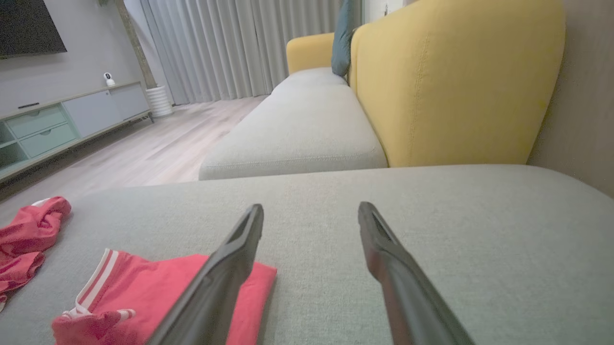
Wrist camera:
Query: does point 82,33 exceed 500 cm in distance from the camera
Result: no
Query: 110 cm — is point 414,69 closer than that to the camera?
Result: yes
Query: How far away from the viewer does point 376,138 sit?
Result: approx. 71.6 cm
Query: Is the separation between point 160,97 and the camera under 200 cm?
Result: no
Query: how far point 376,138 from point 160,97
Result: approx. 339.4 cm
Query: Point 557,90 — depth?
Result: approx. 46.1 cm
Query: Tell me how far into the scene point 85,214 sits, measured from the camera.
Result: approx. 45.3 cm
